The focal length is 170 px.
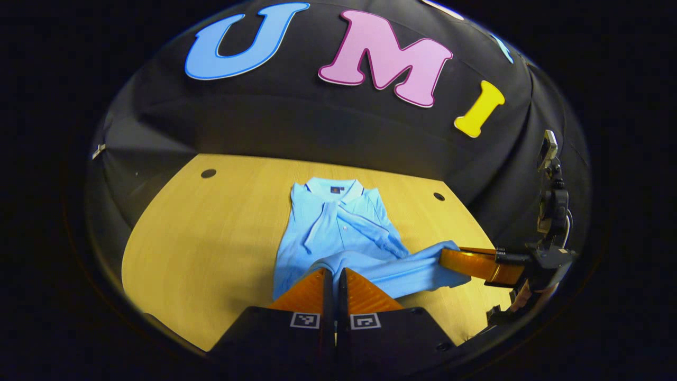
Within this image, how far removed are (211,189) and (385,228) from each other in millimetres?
478

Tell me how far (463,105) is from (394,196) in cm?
44.4

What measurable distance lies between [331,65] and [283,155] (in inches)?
14.27

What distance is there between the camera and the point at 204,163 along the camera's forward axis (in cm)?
46.1

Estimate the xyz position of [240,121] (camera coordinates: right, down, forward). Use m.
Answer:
(-0.288, -0.244, 0.402)

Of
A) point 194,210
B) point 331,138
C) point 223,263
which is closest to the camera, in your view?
point 223,263

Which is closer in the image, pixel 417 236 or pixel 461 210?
pixel 417 236

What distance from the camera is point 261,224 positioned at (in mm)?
331

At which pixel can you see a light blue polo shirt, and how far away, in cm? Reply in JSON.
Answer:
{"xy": [344, 222], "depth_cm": 37.1}

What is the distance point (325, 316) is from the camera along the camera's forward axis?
6.6 cm

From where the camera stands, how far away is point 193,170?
421 mm

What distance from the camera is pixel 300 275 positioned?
0.824ft

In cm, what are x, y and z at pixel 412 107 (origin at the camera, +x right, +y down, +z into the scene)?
(22.1, -28.6, 40.2)

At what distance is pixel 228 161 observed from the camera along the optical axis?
0.499m

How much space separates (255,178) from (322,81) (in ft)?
1.162

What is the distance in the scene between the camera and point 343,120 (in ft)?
1.445

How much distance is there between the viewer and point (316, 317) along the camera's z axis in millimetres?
62

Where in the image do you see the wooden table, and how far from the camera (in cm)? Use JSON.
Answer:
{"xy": [211, 238], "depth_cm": 26.8}

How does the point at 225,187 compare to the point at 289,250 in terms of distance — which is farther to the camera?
the point at 225,187
